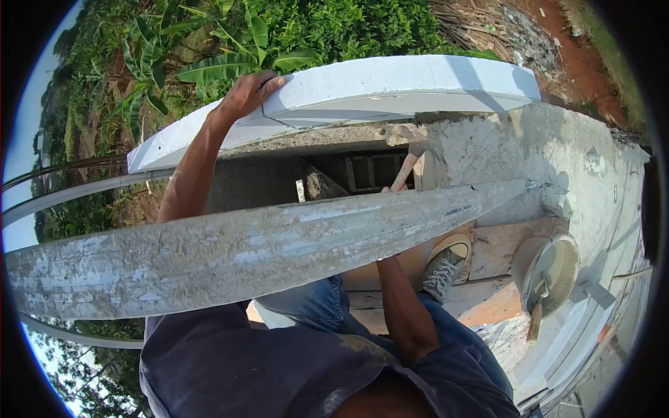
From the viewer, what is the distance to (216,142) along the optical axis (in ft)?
0.982

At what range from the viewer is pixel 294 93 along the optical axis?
346mm

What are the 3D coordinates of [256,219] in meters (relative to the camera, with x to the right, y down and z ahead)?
(-0.027, 0.003, 0.075)

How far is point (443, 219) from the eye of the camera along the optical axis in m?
0.131

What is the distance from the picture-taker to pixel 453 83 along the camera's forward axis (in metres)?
0.291

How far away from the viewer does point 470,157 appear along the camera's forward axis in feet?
1.665

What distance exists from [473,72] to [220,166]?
1.177 metres

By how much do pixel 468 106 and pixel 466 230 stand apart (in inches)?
13.86

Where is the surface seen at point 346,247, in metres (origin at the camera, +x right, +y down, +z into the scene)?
(0.006, 0.015, 0.090)

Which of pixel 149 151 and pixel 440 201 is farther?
pixel 149 151

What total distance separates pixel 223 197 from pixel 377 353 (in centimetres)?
119.1

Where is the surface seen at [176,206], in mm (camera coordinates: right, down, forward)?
(-220, -6, 245)

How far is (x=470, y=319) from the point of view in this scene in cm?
54.6

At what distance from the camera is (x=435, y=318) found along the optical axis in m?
0.377

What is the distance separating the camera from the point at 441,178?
586 millimetres

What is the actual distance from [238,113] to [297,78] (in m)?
0.127

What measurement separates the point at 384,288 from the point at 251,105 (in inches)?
16.78

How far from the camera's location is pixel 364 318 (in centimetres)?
64.1

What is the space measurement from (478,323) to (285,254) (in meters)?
0.799
